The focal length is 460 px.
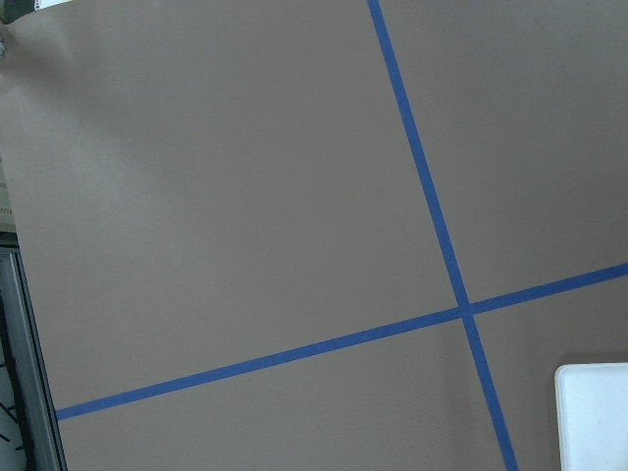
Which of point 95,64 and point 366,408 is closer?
point 366,408

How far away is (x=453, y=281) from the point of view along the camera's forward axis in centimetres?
40.4

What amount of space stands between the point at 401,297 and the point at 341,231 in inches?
3.17

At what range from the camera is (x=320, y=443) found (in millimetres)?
408

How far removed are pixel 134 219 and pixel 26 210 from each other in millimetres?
116

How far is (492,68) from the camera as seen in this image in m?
0.413

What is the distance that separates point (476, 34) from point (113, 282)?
412 mm

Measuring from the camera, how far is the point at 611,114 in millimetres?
397

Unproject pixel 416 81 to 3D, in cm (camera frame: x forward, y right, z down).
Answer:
(42.0, 9.4, -14.4)

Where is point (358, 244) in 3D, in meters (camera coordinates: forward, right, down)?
(0.416, 0.040, 0.006)

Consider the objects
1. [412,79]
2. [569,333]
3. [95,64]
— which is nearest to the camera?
[569,333]

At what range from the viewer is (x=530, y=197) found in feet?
1.315

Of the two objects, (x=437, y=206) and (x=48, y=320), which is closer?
(x=437, y=206)

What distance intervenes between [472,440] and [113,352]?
1.106 ft

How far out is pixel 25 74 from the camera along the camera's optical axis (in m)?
0.467

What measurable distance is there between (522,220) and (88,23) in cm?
46.4

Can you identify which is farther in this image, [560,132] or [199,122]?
[199,122]

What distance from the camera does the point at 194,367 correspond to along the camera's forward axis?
1.396ft

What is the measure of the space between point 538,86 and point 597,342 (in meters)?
0.229

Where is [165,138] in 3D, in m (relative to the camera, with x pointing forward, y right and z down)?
(0.445, -0.145, -0.097)

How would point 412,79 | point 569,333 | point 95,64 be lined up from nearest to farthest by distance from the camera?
1. point 569,333
2. point 412,79
3. point 95,64

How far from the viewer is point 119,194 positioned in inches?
17.55

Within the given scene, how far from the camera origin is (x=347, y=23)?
1.415 ft
